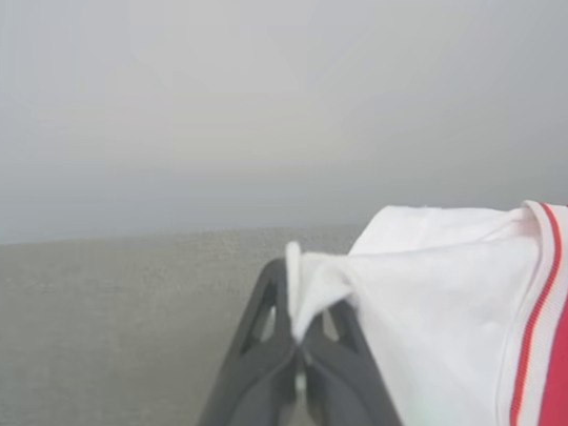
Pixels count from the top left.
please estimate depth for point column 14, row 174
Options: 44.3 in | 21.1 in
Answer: 21.1 in
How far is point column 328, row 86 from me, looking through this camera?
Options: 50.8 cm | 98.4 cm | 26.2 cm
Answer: 50.8 cm
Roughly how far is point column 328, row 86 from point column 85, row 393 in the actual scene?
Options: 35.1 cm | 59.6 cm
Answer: 35.1 cm
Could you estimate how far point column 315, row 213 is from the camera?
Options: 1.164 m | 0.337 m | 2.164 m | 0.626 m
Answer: 0.626 m
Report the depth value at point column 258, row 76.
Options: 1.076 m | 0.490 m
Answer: 0.490 m
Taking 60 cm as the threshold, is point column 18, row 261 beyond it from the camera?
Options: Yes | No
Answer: No
